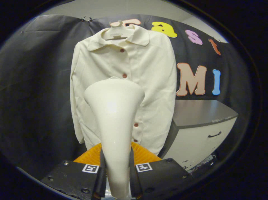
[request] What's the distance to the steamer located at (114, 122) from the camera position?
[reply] about 9.8 centimeters
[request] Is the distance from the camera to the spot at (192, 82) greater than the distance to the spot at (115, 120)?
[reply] yes
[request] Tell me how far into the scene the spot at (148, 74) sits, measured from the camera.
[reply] about 26.6 centimeters
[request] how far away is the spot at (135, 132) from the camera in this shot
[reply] about 29.5 centimeters
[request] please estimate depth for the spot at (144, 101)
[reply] about 27.5 centimeters
